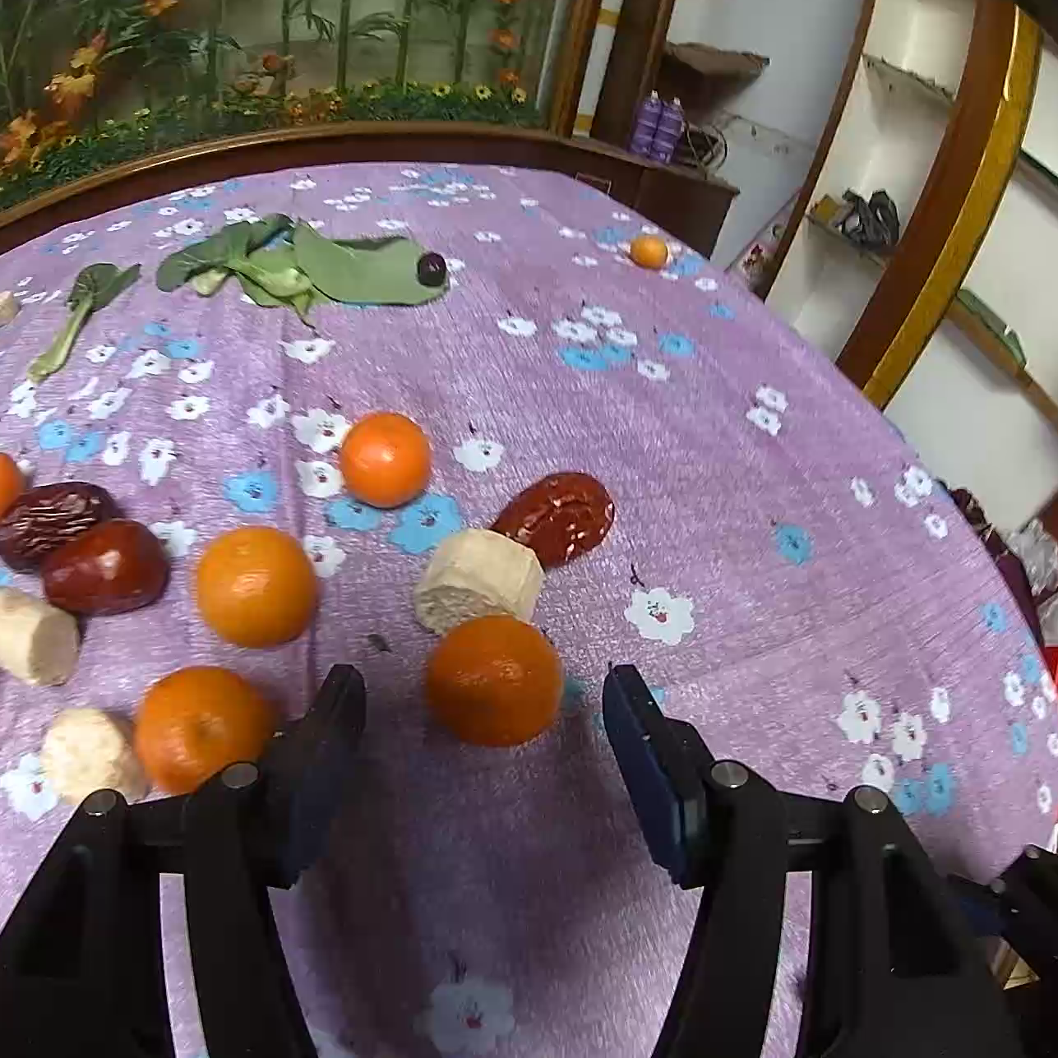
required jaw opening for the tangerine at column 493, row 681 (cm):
3
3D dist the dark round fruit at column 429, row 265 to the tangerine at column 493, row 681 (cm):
26
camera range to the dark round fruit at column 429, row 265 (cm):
28
